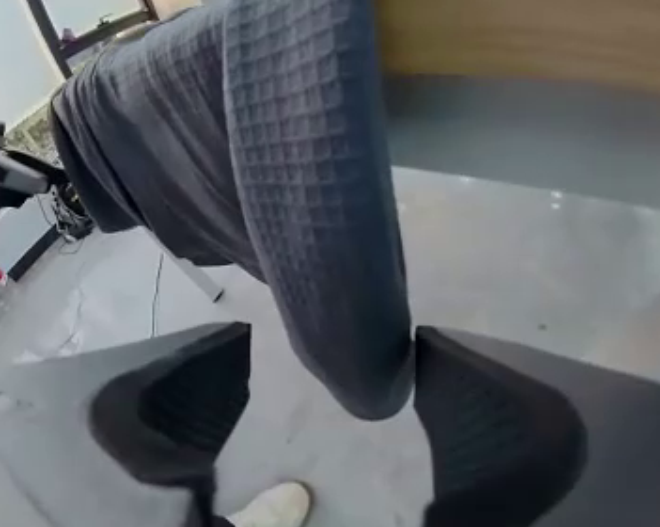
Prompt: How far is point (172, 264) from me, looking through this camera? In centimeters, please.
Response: 113.1 cm

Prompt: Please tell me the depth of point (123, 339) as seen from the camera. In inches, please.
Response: 37.7 in

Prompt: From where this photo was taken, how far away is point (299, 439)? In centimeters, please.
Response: 67.3 cm

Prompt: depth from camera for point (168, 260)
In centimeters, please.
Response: 114.8 cm

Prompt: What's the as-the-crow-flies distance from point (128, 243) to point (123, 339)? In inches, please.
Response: 22.7 in

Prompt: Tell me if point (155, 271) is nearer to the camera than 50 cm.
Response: no

